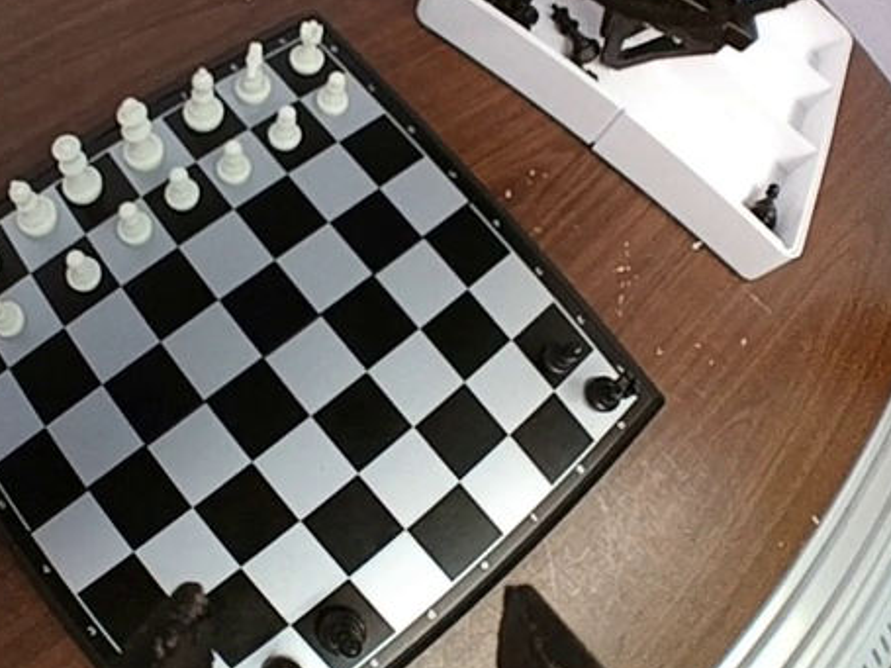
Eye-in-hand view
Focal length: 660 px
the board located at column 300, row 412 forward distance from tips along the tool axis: 16 centimetres
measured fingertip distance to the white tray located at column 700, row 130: 40 centimetres
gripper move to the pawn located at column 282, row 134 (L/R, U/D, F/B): left by 4 centimetres; up by 2 centimetres; forward by 25 centimetres
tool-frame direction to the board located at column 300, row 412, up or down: down
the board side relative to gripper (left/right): left
